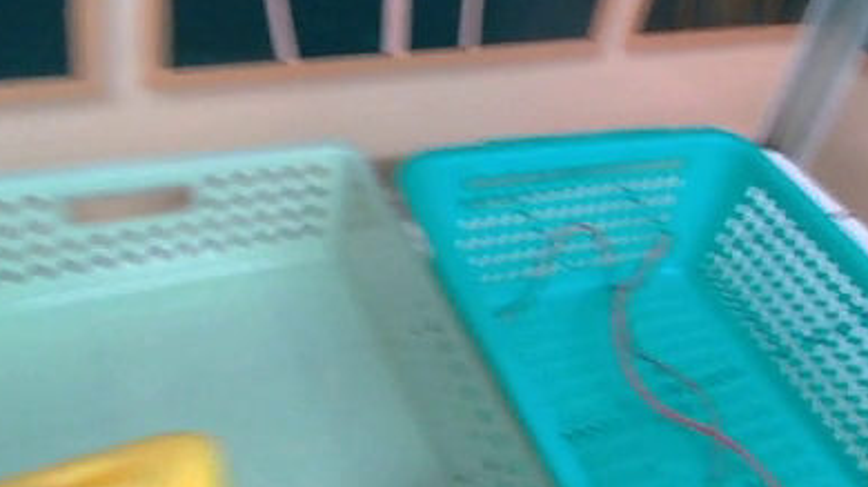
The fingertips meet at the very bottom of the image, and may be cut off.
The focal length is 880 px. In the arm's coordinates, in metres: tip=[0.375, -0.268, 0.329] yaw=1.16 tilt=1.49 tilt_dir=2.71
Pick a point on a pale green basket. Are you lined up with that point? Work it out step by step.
Pale green basket: at (110, 352)
Where the gripper would land if it went straight down: below the image
Gap right in the image ≈ -0.165 m
Gap up in the image ≈ 0.276 m
Image right, in the arm's axes = (cos(yaw), sin(yaw)) = (cos(1.16), sin(1.16)) = (0.399, 0.917)
Image up, in the arm's axes = (-sin(yaw), cos(yaw)) = (-0.917, 0.399)
Move = gap right × image right + gap up × image up = -0.165 × (0.399, 0.917) + 0.276 × (-0.917, 0.399) = (-0.319, -0.041) m
New position = tip + move = (0.375, -0.268) + (-0.319, -0.041) = (0.056, -0.309) m
Length of the move = √((-0.319)² + (-0.041)²) = 0.322 m
Lined up (within 0.02 m)? 0.322 ≥ 0.02, so no
